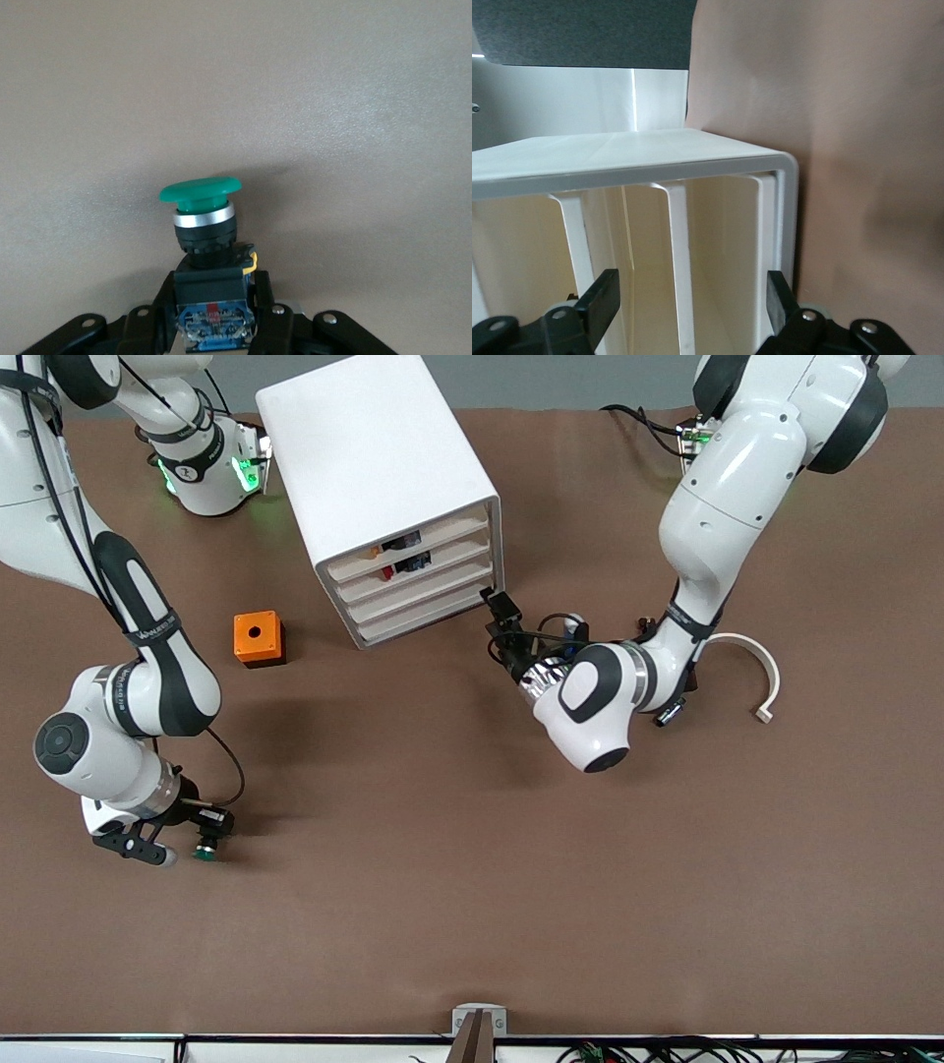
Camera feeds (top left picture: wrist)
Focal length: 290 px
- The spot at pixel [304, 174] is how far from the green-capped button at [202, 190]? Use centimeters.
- Approx. 5.6 centimetres.
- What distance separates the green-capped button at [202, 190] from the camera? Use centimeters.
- Approx. 13.4 centimetres.
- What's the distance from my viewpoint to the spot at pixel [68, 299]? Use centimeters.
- Approx. 18.1 centimetres.
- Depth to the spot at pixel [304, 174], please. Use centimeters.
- Approx. 15.5 centimetres.
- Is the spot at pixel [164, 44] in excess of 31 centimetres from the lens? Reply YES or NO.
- NO.
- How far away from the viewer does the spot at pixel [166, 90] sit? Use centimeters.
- Approx. 16.2 centimetres.
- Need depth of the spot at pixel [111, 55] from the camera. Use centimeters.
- Approx. 16.5 centimetres.
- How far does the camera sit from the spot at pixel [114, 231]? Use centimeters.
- Approx. 17.3 centimetres.
